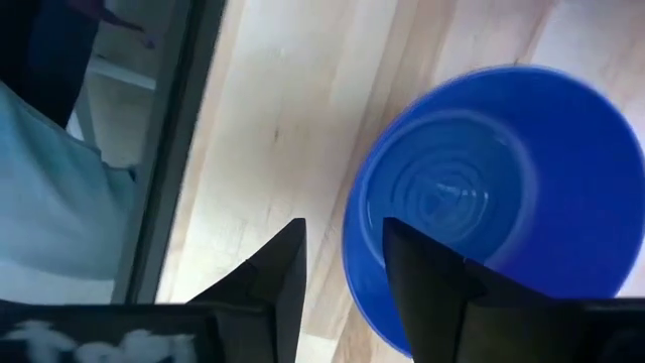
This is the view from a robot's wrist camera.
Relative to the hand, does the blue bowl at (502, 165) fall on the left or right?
I'd say right.

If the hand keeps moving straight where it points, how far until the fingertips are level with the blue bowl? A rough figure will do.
I'd say 2 in.

